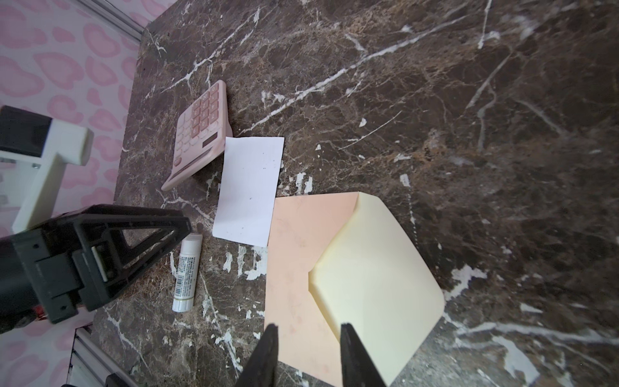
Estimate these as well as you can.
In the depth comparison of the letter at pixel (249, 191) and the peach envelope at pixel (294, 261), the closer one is the peach envelope.
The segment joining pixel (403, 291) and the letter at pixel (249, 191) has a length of 0.195 m.
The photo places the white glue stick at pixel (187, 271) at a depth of 0.295 m.
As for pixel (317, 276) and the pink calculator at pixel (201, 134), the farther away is the pink calculator at pixel (201, 134).
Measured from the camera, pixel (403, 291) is 0.173 m away.
